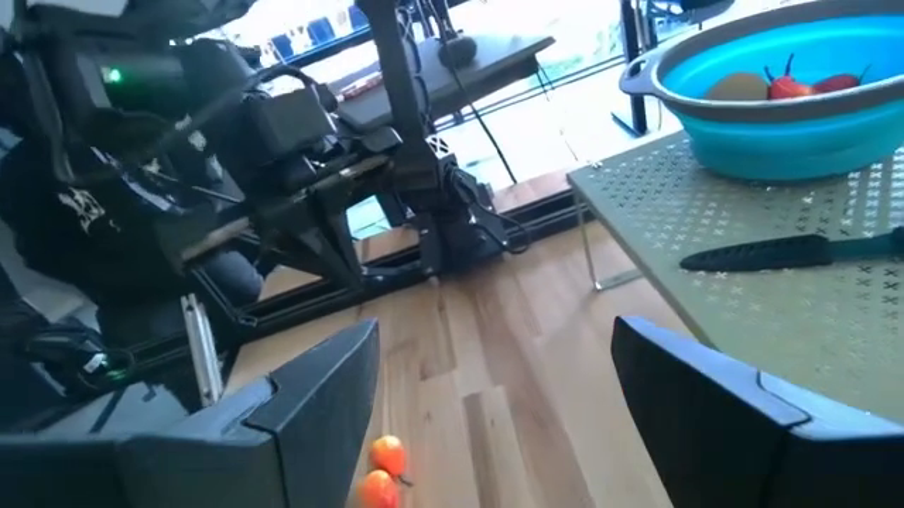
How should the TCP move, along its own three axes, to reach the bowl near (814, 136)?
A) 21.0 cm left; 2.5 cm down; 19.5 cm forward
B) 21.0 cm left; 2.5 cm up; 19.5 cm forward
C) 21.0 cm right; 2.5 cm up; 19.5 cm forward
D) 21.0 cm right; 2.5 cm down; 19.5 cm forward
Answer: C)
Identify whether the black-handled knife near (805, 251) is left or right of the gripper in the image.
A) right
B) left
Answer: A)
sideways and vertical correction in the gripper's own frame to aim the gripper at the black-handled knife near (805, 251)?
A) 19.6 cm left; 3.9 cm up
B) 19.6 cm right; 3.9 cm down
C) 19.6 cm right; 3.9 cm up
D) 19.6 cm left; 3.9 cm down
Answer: B)
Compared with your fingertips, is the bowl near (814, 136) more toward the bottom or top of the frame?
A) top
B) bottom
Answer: A)
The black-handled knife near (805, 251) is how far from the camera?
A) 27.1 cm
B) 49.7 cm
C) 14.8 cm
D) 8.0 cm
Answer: A)
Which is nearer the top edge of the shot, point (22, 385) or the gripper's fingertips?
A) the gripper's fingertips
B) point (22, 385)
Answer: A)
